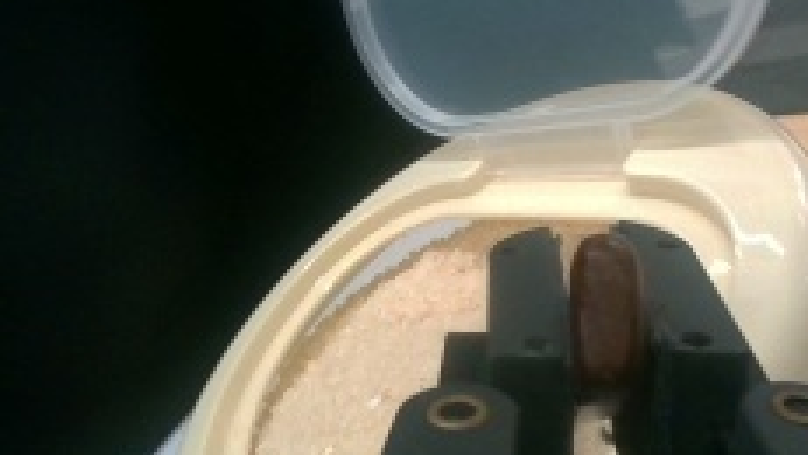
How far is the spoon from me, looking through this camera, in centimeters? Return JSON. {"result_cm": 8.9}
